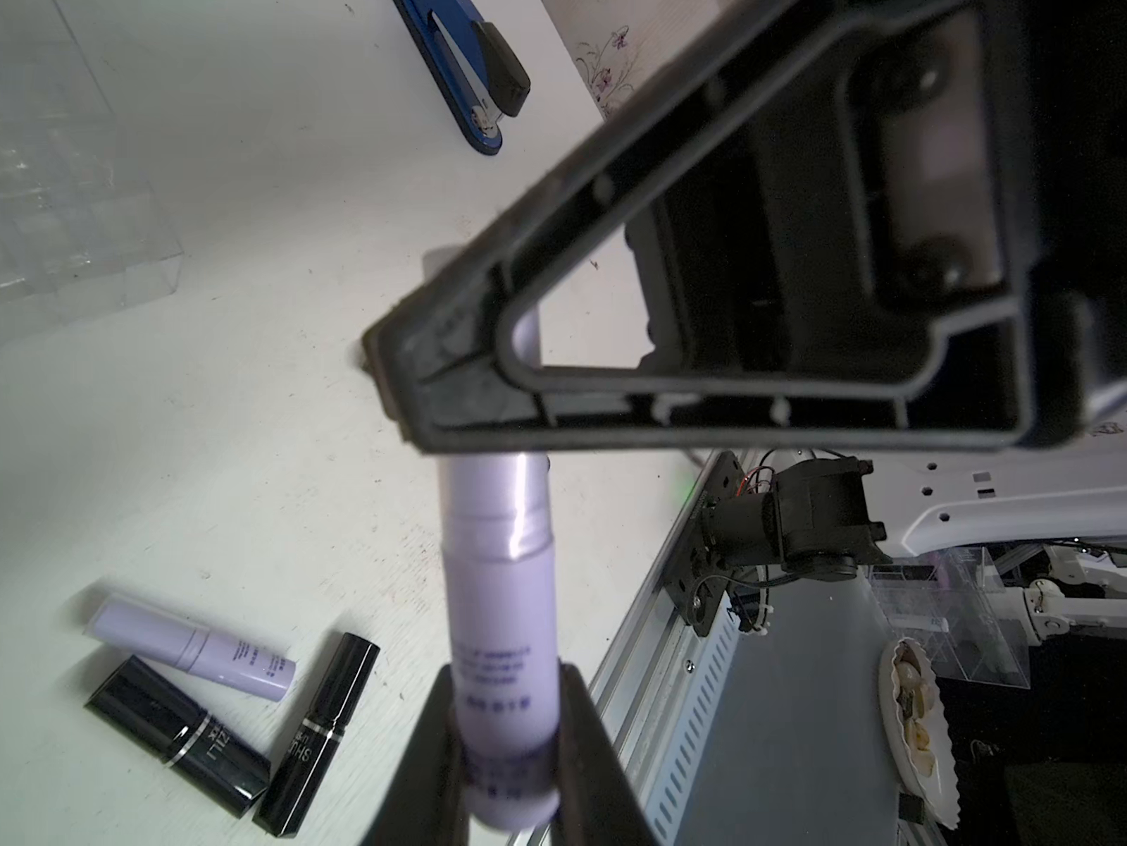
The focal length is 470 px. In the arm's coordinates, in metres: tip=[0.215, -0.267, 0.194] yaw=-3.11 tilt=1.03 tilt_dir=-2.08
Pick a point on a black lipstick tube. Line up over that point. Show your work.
Black lipstick tube: at (298, 777)
Going straight down, the gripper lands at: (264, 640)
Error right in the image ≈ 0.017 m
Error up in the image ≈ -0.052 m
Image right, in the arm's axes = (cos(yaw), sin(yaw)) = (cos(-3.11), sin(-3.11)) = (-1.000, -0.032)
Image up, in the arm's axes = (-sin(yaw), cos(yaw)) = (0.032, -1.000)
Move = error right × image right + error up × image up = 0.017 × (-1.000, -0.032) + (-0.052) × (0.032, -1.000) = (-0.019, 0.051) m
Target = tip + move = (0.215, -0.267) + (-0.019, 0.051) = (0.196, -0.216) m
Length of the move = √((-0.019)² + 0.051²) = 0.054 m
Lined up already (within 0.02 m)? 0.054 ≥ 0.02, so no
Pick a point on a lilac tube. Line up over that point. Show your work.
Lilac tube: at (143, 629)
Going straight down, the gripper lands at: (264, 640)
Error right in the image ≈ -0.049 m
Error up in the image ≈ 0.006 m
Image right, in the arm's axes = (cos(yaw), sin(yaw)) = (cos(-3.11), sin(-3.11)) = (-1.000, -0.032)
Image up, in the arm's axes = (-sin(yaw), cos(yaw)) = (0.032, -1.000)
Move = error right × image right + error up × image up = -0.049 × (-1.000, -0.032) + 0.006 × (0.032, -1.000) = (0.049, -0.004) m
Target = tip + move = (0.215, -0.267) + (0.049, -0.004) = (0.264, -0.271) m
Length of the move = √(0.049² + (-0.004)²) = 0.049 m
Lined up already (within 0.02 m)? 0.049 ≥ 0.02, so no
